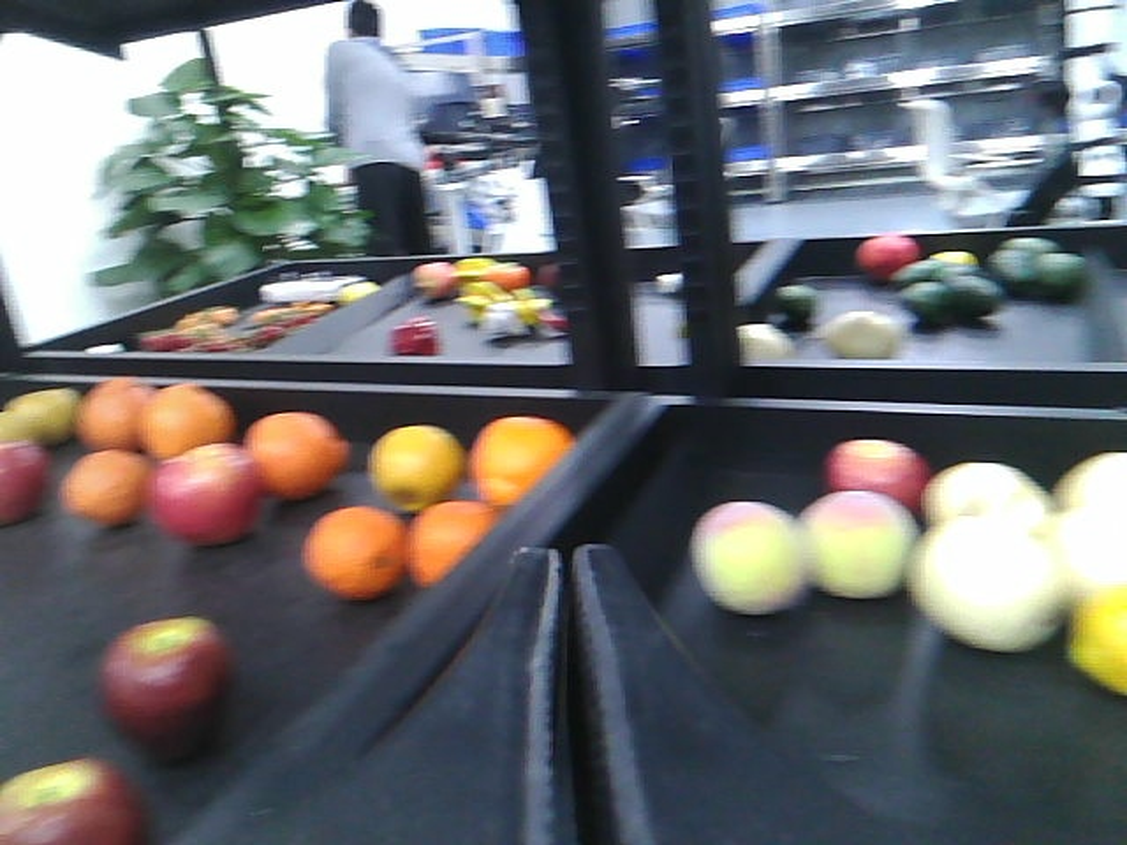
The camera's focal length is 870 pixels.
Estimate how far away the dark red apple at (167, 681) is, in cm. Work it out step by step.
Real span ≈ 8.3 cm
Edges: (159, 622), (178, 760)
Span in the image = √((178 − 159)² + (760 − 622)²) = 139 px
Depth = focal length × real span / span in the image = 870 × 8.3 / 139 = 51.9 cm
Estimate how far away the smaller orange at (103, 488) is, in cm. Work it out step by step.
Real span ≈ 7.5 cm
Edges: (98, 522), (110, 449)
Span in the image = √((110 − 98)² + (522 − 449)²) = 74 px
Depth = focal length × real span / span in the image = 870 × 7.5 / 74 = 88.2 cm
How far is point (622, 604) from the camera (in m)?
0.099
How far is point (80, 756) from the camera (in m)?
0.559
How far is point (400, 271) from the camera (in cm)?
191.0
